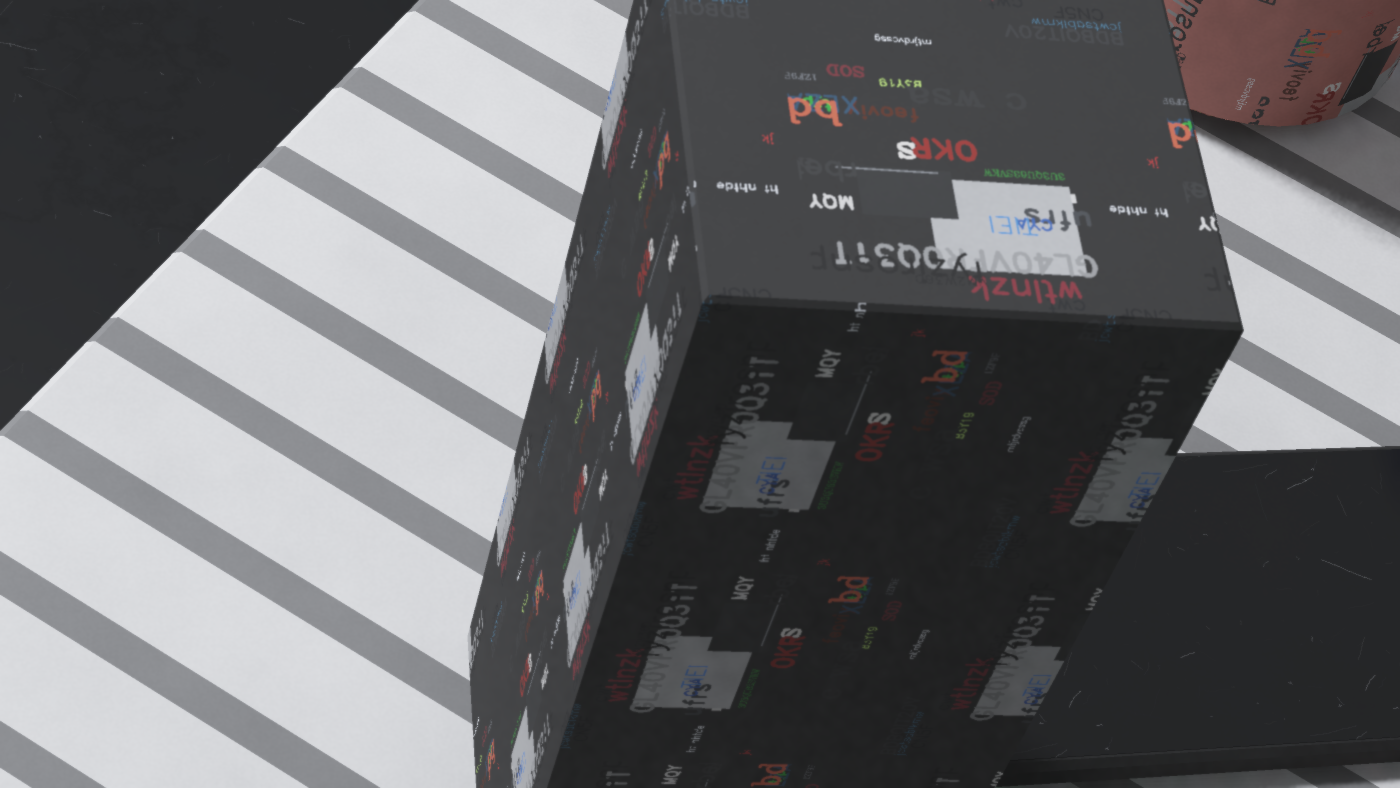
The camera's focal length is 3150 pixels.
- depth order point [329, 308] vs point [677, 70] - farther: point [329, 308]
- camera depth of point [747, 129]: 16.9in
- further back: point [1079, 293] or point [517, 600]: point [517, 600]
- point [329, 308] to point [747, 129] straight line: 9.2in
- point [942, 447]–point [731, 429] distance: 1.2in
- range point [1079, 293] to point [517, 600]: 6.2in
